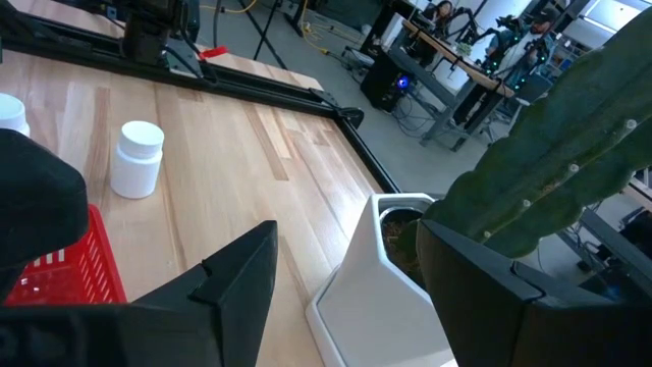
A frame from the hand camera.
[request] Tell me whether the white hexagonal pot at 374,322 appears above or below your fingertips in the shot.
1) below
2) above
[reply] 1
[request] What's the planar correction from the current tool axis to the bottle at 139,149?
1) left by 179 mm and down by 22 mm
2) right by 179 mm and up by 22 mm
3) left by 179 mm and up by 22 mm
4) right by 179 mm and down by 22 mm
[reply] 1
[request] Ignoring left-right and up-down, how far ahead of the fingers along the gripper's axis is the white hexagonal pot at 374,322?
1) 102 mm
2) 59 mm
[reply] 1
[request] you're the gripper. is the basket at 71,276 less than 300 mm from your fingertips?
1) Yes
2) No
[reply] 1
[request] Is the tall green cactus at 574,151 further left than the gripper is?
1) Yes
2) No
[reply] 2
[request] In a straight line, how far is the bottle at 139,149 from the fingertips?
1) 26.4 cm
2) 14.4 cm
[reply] 1
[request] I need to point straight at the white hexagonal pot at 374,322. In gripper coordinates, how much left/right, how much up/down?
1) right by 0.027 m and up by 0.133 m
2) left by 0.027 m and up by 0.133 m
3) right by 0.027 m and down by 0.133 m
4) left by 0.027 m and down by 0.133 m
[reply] 3
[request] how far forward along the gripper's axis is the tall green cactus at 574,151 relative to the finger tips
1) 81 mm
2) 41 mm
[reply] 1
